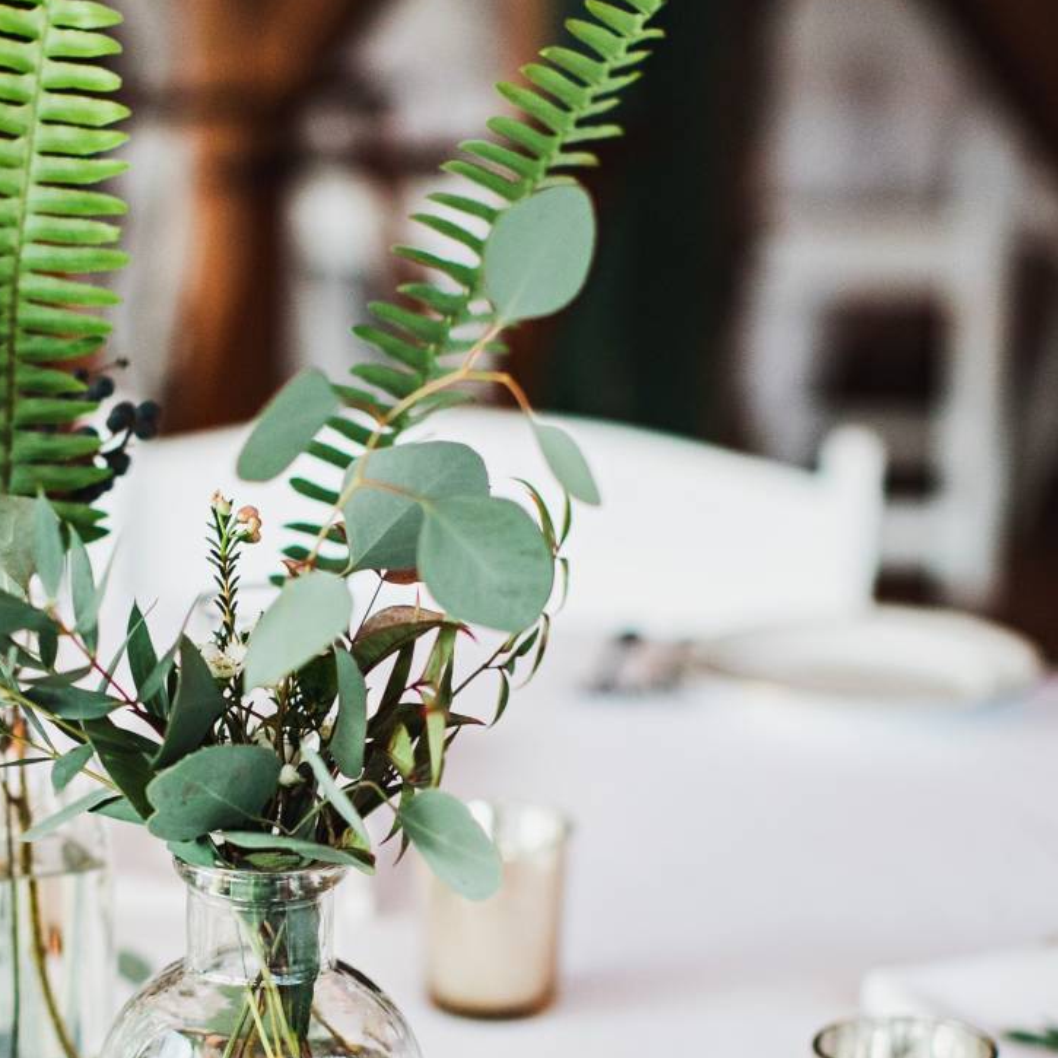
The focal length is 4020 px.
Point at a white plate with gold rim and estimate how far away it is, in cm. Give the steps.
Position in the image: (882, 660)
Edge pixels: (692, 655), (1041, 663)
Size in the image = √((1041 − 692)² + (663 − 655)²) = 349 px
Physical size ≈ 16.4 cm
Distance = focal length × physical size / size in the image = 4020 × 16.4 / 349 = 188.9 cm
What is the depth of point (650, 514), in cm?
226.4
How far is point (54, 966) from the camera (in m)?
1.233
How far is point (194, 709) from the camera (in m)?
1.030
